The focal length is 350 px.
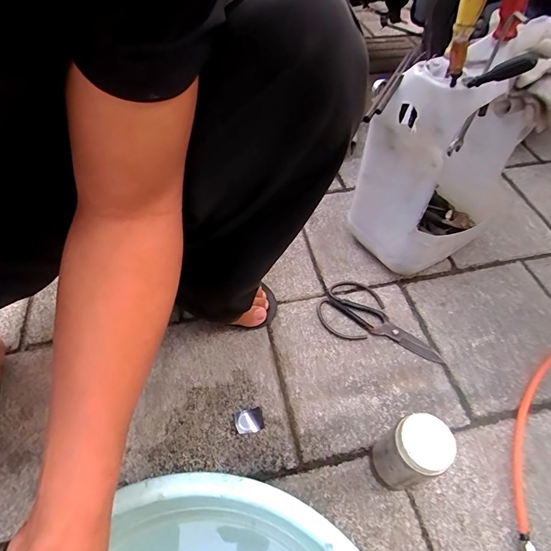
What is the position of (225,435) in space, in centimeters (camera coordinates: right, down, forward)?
(-6.7, 21.7, 47.1)

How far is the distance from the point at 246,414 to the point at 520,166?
31.96 inches

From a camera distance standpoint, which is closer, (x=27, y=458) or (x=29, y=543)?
(x=29, y=543)

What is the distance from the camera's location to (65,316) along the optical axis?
26.5cm

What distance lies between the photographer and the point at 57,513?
23.3cm

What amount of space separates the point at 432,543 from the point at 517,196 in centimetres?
66.9

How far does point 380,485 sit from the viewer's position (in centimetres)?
43.3

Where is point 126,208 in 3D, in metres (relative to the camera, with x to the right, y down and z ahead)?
(-0.107, -0.048, 0.249)

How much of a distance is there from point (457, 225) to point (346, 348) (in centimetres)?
33.2

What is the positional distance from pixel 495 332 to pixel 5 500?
72.1 cm

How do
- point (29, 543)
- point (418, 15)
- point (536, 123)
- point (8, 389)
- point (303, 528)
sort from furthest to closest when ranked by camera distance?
point (418, 15)
point (8, 389)
point (536, 123)
point (303, 528)
point (29, 543)

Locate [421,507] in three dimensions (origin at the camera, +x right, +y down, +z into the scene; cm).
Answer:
(17.7, 28.1, 42.1)

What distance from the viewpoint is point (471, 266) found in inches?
24.82

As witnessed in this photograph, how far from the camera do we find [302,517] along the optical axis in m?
0.29

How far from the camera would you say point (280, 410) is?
48.8 cm

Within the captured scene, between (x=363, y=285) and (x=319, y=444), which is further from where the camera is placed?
(x=363, y=285)

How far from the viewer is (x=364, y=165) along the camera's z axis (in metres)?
0.54

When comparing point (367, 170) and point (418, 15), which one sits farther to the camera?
point (418, 15)

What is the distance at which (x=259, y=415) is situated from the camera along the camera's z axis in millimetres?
478

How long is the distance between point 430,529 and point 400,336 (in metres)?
0.24

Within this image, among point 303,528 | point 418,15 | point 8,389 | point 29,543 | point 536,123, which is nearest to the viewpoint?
point 29,543

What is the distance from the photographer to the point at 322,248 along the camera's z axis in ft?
2.12

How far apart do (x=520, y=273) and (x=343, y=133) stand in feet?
1.74
